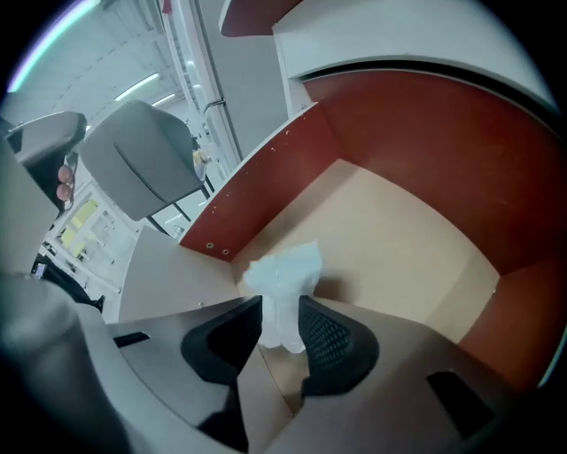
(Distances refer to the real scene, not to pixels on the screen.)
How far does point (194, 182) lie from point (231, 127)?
0.823 ft

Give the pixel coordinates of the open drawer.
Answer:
[400,222]

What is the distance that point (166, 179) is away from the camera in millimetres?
388

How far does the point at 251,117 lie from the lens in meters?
0.38

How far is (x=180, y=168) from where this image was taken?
0.39 meters

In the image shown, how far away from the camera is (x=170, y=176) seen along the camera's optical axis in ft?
1.28

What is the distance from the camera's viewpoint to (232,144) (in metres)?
0.41

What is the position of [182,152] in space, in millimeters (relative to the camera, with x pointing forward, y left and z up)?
(364, 347, 264)

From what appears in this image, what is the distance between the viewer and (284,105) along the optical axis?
15.64 inches

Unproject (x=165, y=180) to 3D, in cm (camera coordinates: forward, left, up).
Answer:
(38.8, 43.3, 17.7)

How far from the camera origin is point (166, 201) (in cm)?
45.1

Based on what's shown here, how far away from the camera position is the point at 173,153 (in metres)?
0.34
